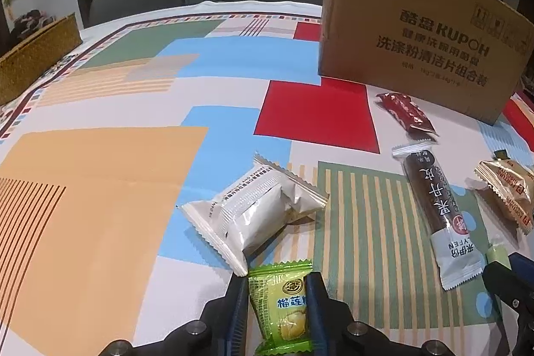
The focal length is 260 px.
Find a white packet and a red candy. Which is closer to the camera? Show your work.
White packet: at (268, 198), depth ≈ 12.2 cm
Red candy: at (411, 117), depth ≈ 19.3 cm
Depths: 12.2 < 19.3
Closer: white packet
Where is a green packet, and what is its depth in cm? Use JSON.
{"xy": [275, 285], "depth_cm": 11.5}
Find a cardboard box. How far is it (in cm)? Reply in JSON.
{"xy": [404, 25], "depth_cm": 17.3}
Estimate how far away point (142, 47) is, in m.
0.317
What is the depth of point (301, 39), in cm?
32.1
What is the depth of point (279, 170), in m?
0.136
